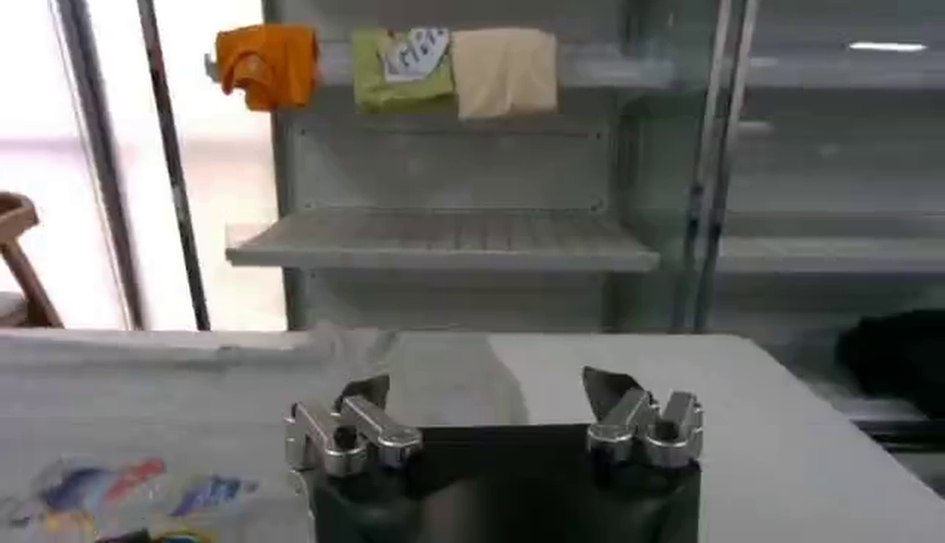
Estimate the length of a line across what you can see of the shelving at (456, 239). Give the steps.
Actual size ≈ 86.5 cm
Endpoints: (256, 237), (638, 242)
Apparent size = √((638 - 256)² + (242 - 237)²) = 382 px
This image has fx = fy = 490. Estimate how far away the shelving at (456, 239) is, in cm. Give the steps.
Depth = focal length × actual size / apparent size = 490 × 86.5 / 382 = 111.0 cm
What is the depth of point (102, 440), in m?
0.34
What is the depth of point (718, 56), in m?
0.79
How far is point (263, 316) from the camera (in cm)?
169.4
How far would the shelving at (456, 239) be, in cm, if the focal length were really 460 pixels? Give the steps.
Depth = focal length × actual size / apparent size = 460 × 86.5 / 382 = 104.2 cm
